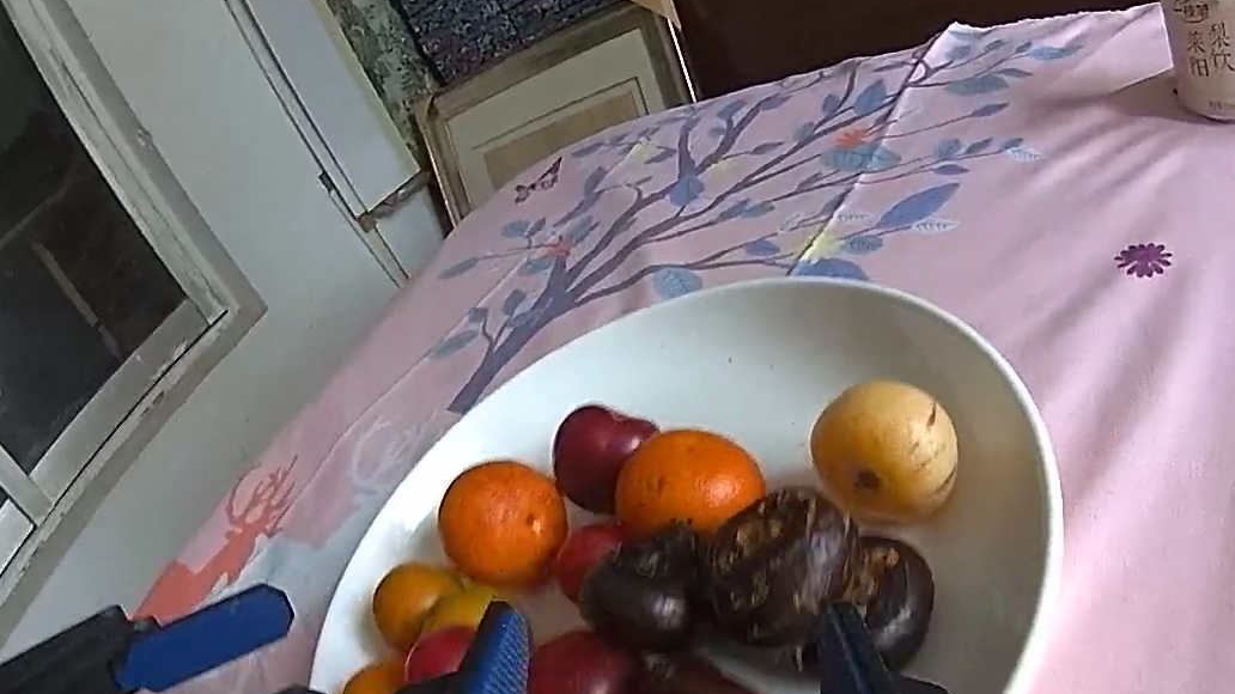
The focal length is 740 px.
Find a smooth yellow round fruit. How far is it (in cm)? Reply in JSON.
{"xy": [886, 436], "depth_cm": 19.5}
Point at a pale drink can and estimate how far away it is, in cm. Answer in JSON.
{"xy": [1211, 14], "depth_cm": 26.3}
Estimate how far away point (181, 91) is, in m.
1.08
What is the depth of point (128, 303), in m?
1.13
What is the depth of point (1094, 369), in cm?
23.0
